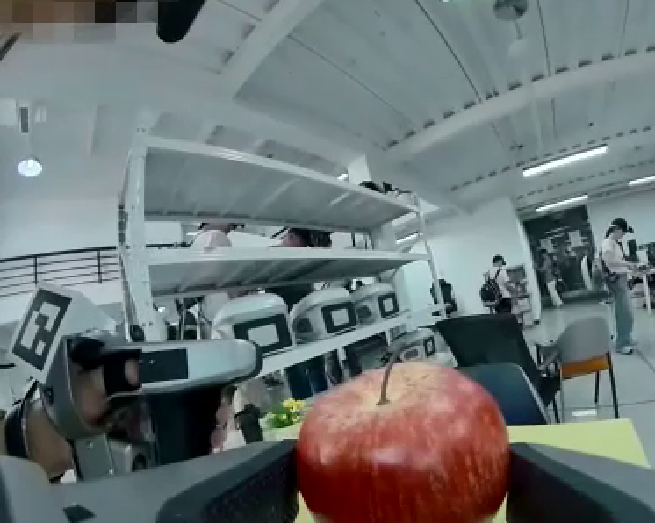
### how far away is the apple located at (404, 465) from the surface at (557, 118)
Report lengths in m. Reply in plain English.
As the crow flies, the surface at (557, 118) to the apple located at (404, 465) is 4.122 m.

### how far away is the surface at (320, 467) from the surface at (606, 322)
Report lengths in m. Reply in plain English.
As the crow flies, the surface at (606, 322) to the surface at (320, 467) is 1.812 m.

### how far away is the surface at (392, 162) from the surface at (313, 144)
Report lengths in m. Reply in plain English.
As the crow flies, the surface at (313, 144) to the surface at (392, 162) is 1.106 m.

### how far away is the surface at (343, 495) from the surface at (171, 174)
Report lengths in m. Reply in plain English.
As the crow flies, the surface at (171, 174) to the surface at (343, 495) is 1.371 m.

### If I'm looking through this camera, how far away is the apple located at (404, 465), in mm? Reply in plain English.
The apple located at (404, 465) has a depth from the camera of 53 mm.

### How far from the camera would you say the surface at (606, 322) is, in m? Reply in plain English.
The camera sees the surface at (606, 322) at a depth of 0.950 m.

